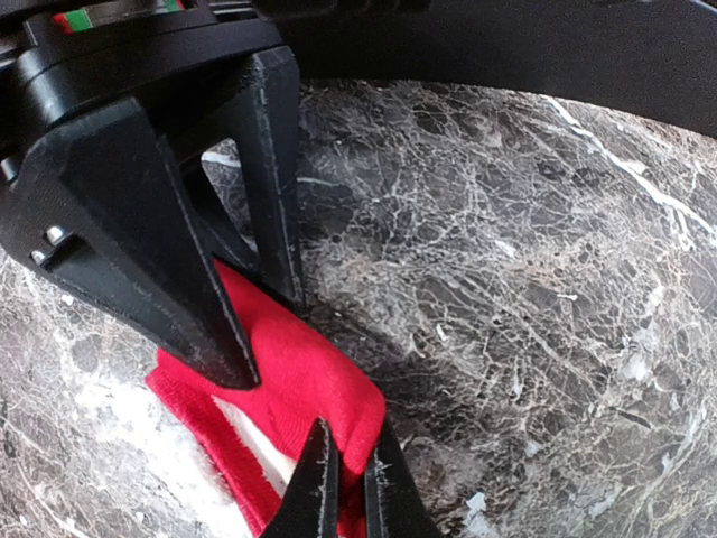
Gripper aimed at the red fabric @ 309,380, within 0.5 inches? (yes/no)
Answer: no
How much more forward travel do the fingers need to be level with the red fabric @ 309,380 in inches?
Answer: 0.3 inches
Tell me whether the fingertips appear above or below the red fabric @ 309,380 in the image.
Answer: below
